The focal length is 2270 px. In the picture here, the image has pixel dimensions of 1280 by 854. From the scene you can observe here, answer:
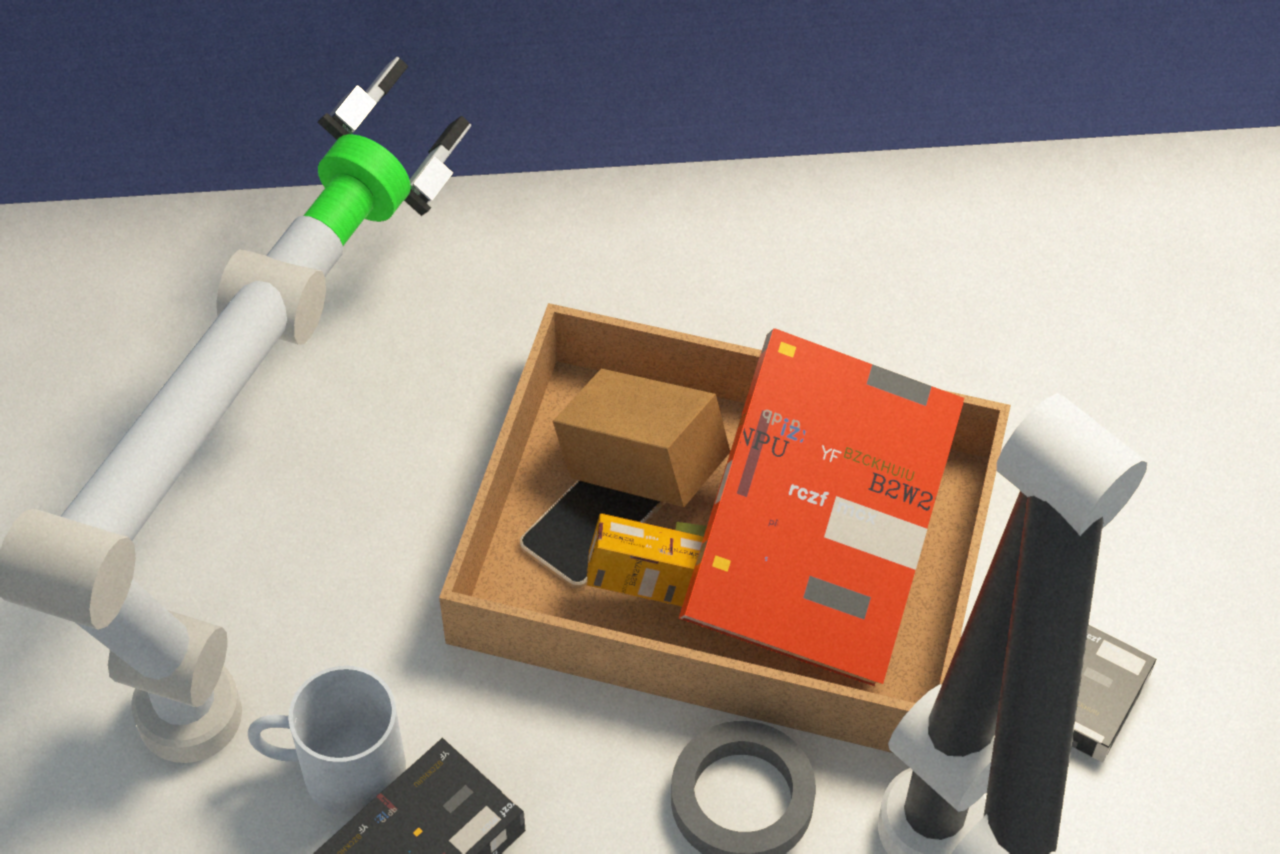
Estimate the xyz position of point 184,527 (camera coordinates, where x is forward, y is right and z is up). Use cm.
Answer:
(189.8, -38.1, -8.4)

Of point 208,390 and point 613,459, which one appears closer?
point 208,390

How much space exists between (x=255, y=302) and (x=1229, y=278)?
2.881 feet

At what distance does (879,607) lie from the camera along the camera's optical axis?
1781 millimetres

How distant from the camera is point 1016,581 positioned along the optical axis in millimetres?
1401

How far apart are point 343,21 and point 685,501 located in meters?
0.507

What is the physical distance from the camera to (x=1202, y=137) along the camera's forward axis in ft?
7.040

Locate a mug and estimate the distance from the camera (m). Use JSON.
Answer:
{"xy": [340, 729], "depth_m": 1.790}

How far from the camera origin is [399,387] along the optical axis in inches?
77.94

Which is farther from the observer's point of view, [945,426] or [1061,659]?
[945,426]

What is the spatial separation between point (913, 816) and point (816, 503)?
256 mm

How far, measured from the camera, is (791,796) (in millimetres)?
1757

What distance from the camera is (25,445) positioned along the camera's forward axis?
76.53 inches

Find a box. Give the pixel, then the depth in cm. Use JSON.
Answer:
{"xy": [642, 436], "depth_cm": 182.7}

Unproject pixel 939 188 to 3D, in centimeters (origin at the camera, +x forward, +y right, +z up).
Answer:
(210.9, 27.8, 22.2)

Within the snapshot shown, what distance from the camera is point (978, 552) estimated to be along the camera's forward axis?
180.1 cm

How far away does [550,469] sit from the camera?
1929 mm

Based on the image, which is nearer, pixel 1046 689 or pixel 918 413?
pixel 1046 689

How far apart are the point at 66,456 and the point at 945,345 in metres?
0.769
